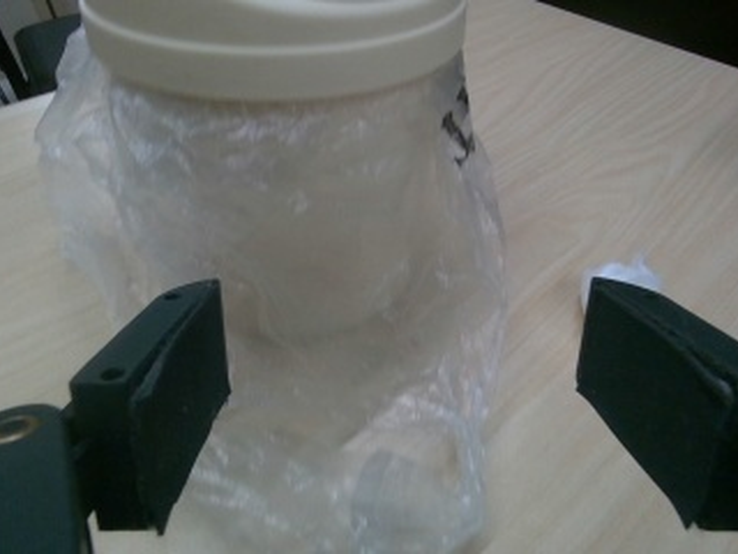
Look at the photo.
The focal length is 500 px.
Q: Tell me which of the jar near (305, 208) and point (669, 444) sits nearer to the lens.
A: point (669, 444)
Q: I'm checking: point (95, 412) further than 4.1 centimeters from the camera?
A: Yes.
